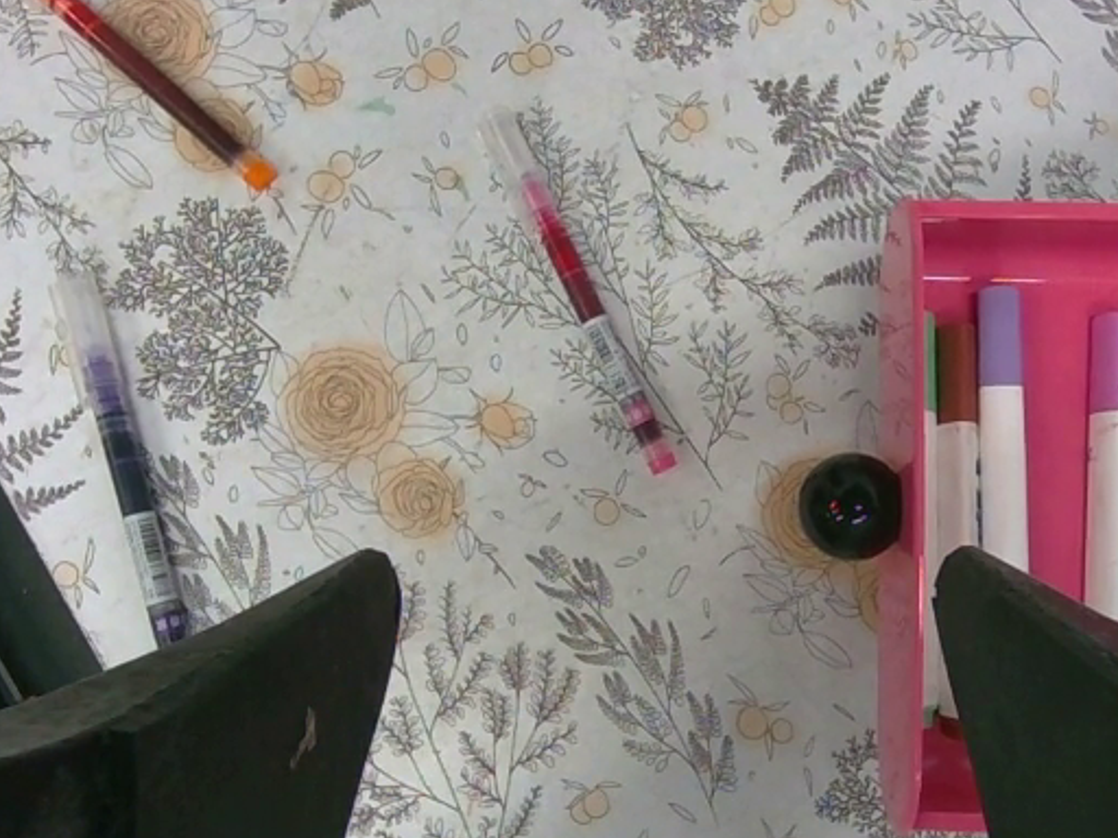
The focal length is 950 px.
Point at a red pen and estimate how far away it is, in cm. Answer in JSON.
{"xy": [503, 138], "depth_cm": 33.2}
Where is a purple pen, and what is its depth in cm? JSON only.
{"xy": [79, 300], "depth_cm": 30.8}
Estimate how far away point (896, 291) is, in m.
0.280
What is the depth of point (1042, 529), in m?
0.282
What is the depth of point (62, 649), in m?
0.307
